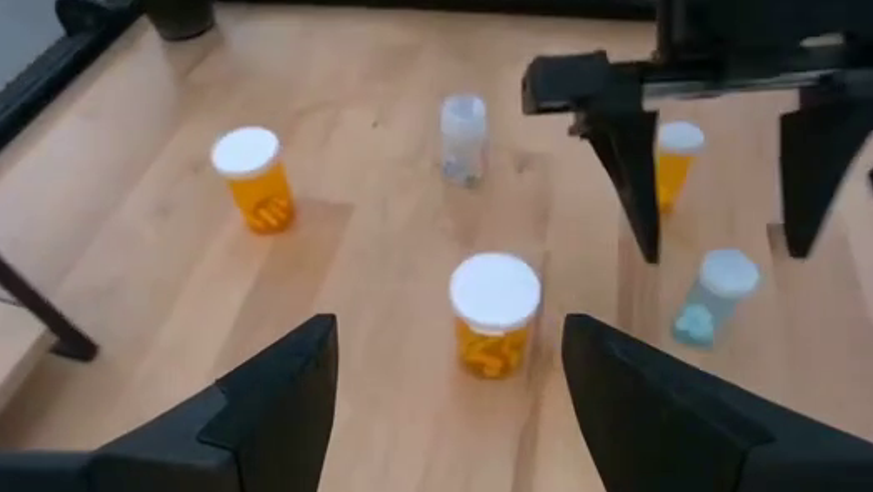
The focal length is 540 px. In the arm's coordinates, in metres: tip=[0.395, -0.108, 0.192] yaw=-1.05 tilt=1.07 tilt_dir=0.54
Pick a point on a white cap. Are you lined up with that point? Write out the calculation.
White cap: at (493, 314)
Where the gripper would land if lowered vertically: below the picture
Offset right in the picture ≈ 0.030 m
Offset up in the picture ≈ 0.091 m
Picture right, in the arm's axes = (cos(yaw), sin(yaw)) = (cos(-1.05), sin(-1.05)) = (0.498, -0.867)
Picture up, in the arm's axes = (-sin(yaw), cos(yaw)) = (0.867, 0.498)
Move = offset right × picture right + offset up × picture up = 0.030 × (0.498, -0.867) + 0.091 × (0.867, 0.498) = (0.094, 0.019) m
New position = tip + move = (0.395, -0.108) + (0.094, 0.019) = (0.489, -0.089) m
Distance to move = √(0.094² + 0.019²) = 0.096 m
Lined up (within 0.02 m)? 0.096 ≥ 0.02, so no
